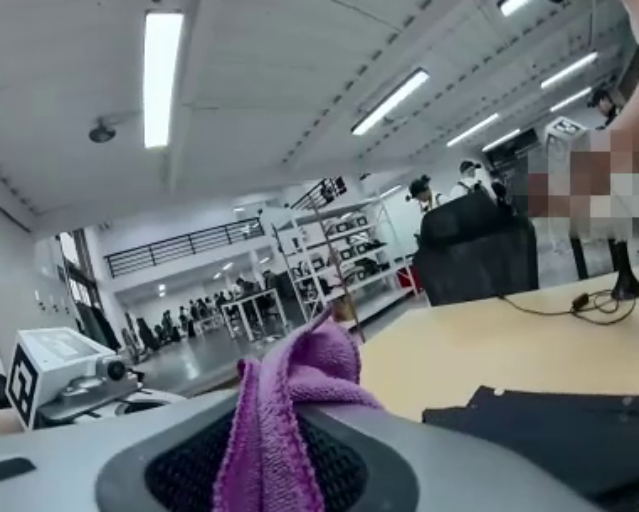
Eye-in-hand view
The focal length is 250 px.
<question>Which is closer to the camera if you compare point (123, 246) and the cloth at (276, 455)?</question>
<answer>the cloth at (276, 455)</answer>
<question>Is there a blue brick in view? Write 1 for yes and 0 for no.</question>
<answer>0</answer>
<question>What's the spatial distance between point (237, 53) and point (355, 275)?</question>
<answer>331 centimeters</answer>
